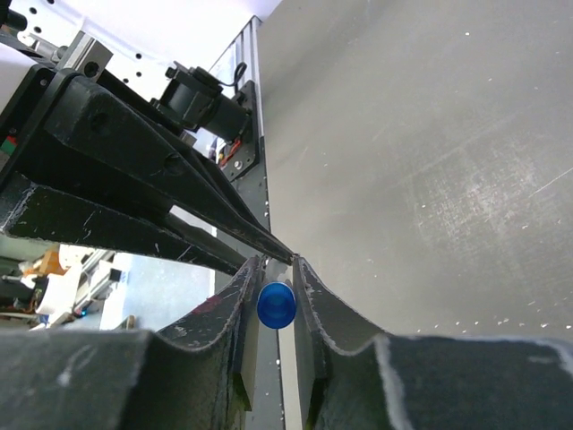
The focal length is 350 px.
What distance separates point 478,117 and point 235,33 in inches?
25.25

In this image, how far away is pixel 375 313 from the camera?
0.975ft

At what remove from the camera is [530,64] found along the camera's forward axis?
26.7 cm

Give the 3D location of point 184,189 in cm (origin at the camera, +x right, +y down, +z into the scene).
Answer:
(-4.3, -1.2, 14.9)

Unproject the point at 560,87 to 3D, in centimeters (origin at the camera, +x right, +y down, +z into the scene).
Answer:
(19.4, -9.2, 24.6)

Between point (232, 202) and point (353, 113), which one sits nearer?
point (232, 202)

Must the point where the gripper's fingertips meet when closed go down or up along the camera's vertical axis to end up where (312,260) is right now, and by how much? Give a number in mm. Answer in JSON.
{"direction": "down", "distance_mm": 25}

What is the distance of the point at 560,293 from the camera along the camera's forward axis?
0.685ft

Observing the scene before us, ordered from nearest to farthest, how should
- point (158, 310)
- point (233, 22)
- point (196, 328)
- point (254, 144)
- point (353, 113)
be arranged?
point (196, 328)
point (353, 113)
point (254, 144)
point (158, 310)
point (233, 22)

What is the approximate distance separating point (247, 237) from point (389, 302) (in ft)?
0.561

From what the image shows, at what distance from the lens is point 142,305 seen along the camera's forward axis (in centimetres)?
66.8

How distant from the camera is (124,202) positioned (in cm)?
15.3

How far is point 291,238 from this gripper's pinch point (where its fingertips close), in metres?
0.265

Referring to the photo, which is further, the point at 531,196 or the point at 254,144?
the point at 254,144

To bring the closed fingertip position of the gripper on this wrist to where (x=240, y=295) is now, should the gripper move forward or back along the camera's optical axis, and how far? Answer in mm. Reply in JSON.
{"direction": "back", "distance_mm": 50}

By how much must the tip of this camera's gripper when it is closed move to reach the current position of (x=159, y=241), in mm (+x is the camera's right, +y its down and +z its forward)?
(-51, -10, 3)

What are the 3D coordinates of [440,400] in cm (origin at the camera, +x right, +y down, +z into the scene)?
(1.3, 1.6, 3.0)

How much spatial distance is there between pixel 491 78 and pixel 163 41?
0.709 m

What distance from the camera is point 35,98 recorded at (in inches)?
4.76

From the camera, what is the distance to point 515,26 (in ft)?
0.943

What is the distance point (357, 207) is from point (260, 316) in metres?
0.249

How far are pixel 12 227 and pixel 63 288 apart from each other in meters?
1.020

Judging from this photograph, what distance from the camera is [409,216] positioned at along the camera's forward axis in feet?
0.996

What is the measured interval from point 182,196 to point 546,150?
0.244 m

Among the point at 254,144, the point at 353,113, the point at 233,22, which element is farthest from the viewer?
the point at 233,22

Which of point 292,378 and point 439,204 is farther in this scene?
point 292,378

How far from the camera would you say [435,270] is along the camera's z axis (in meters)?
0.271
